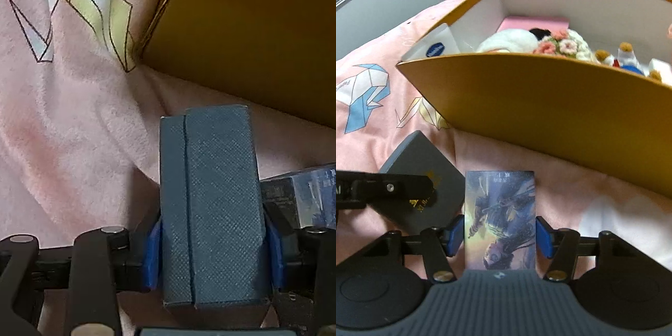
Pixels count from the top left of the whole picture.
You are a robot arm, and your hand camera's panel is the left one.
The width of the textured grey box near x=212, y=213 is 0.031 m.
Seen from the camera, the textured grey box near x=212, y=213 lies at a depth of 0.127 m.
